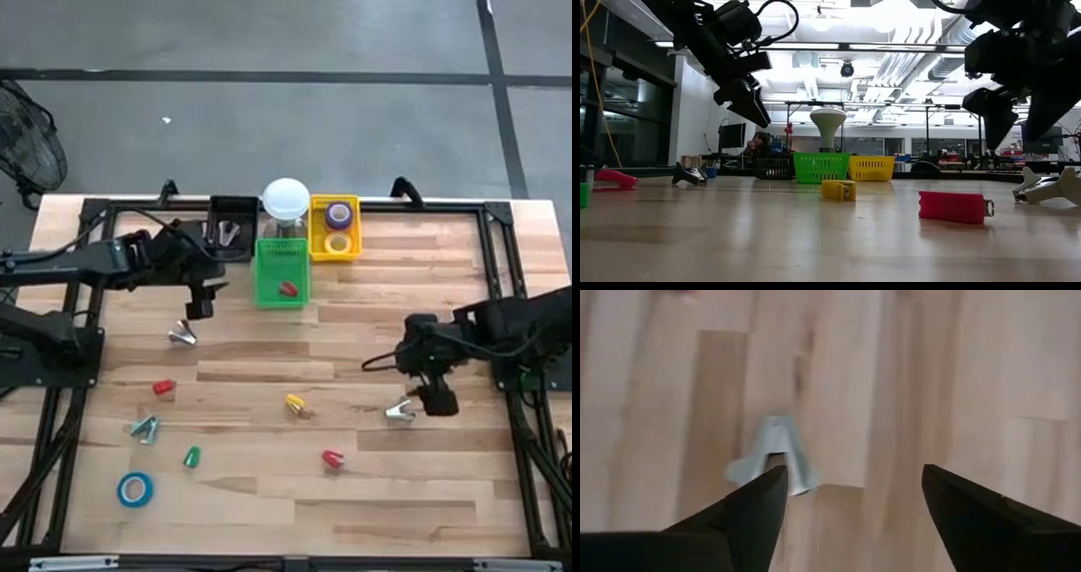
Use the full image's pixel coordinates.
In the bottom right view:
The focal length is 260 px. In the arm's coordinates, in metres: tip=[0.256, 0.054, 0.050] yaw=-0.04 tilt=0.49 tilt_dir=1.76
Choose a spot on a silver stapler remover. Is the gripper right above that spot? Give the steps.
Silver stapler remover: at (777, 439)
Going straight down, the gripper lands at: (862, 469)
Error right in the picture ≈ -0.058 m
Error up in the picture ≈ 0.021 m
Picture right, in the arm's axes = (cos(yaw), sin(yaw)) = (cos(-0.04), sin(-0.04)) = (0.999, -0.040)
Picture up, in the arm's axes = (-sin(yaw), cos(yaw)) = (0.040, 0.999)
Move = error right * picture right + error up * picture up = -0.058 * (0.999, -0.040) + 0.021 * (0.040, 0.999) = (-0.057, 0.023) m
Goal = tip + move = (0.256, 0.054) + (-0.057, 0.023) = (0.199, 0.077) m
Length of the move = sqrt((-0.057)^2 + 0.023^2) = 0.061 m
Lined up (within 0.02 m)? 0.061 >= 0.02, so no
